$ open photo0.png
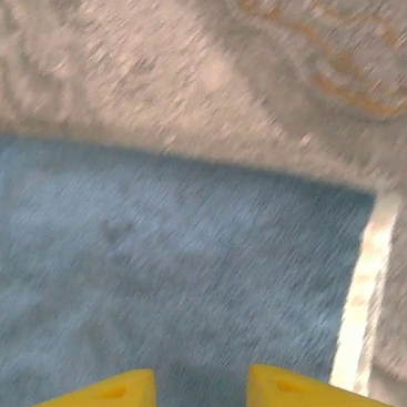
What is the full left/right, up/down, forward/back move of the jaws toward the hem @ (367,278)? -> Your fingertips get to the hem @ (367,278) if you move the hand 0.051m right, 0.000m up and 0.042m forward.
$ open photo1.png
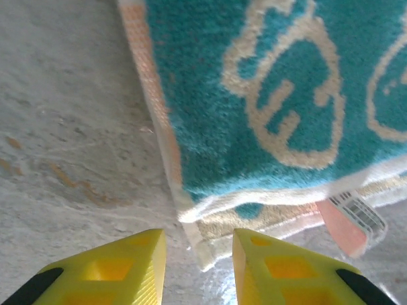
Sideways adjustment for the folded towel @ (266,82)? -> Laterally, the folded towel @ (266,82) lies away from the gripper tips by 0.021m right.
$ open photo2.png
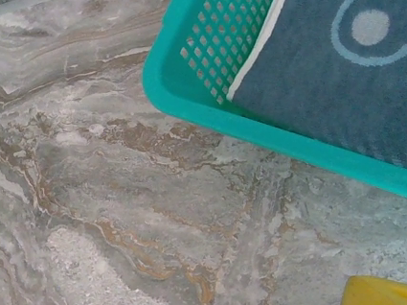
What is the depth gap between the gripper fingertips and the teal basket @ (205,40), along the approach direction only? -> Looking down the gripper's axis, the fingertips are behind the teal basket @ (205,40) by 0.228m.
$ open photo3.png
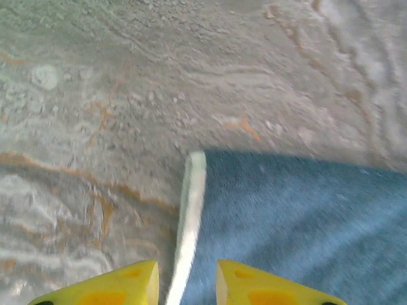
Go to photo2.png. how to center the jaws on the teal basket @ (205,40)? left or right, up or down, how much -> To aim the arm at the teal basket @ (205,40), jog it 0.040m right and 0.029m up.
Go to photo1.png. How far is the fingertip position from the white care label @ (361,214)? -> Measured from the fingertips, the white care label @ (361,214) is 0.068m away.
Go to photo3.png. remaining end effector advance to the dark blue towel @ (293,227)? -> For the fingertips to be even with the dark blue towel @ (293,227), the arm must advance 0.045m.
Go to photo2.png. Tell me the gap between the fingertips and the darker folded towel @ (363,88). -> The straight-line distance between the gripper tips and the darker folded towel @ (363,88) is 0.242m.
